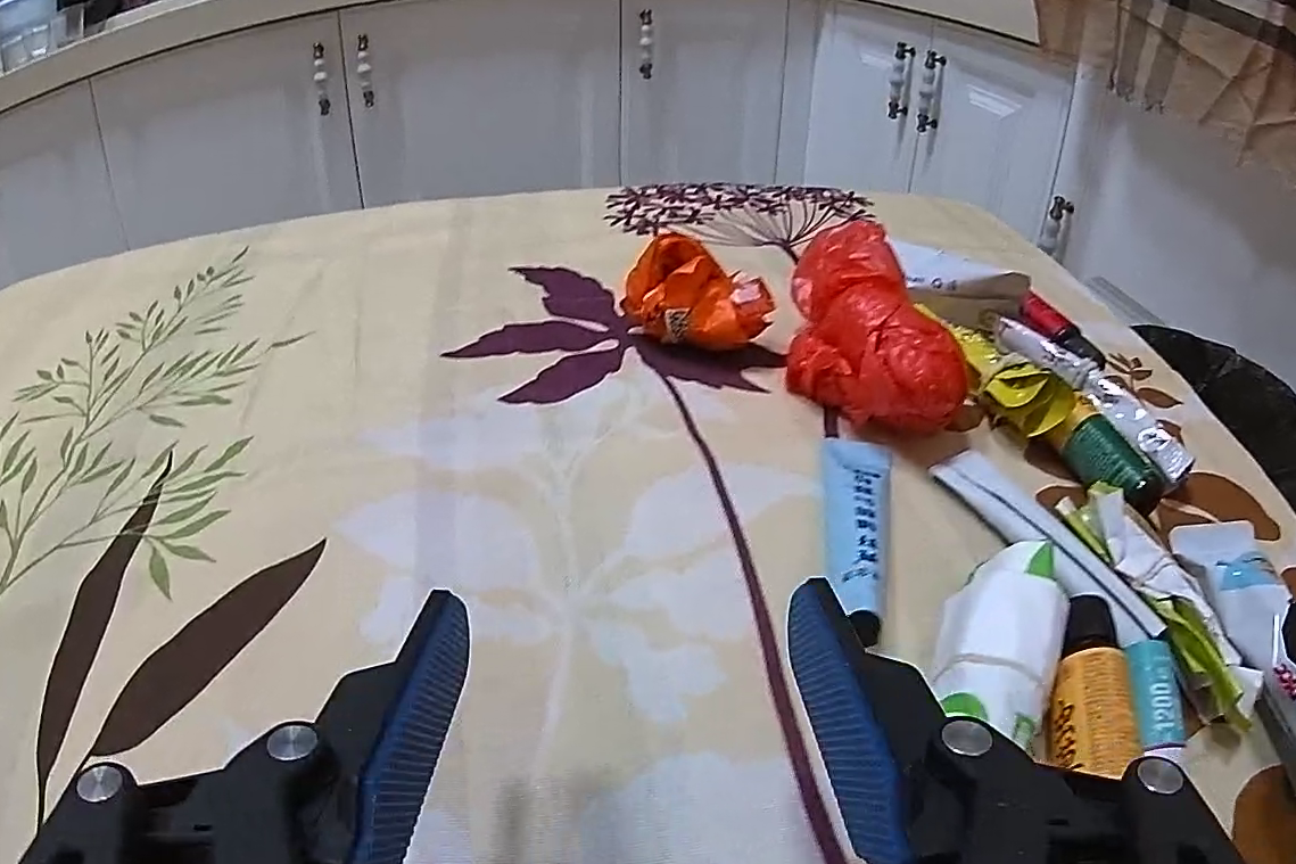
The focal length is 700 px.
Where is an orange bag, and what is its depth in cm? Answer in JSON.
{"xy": [683, 299], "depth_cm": 26.1}
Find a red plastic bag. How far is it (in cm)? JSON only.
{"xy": [873, 356], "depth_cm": 21.9}
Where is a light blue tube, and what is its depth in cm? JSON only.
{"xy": [853, 469], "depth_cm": 21.3}
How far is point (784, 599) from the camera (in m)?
0.183
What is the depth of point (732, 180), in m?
1.207
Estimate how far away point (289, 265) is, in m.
0.354
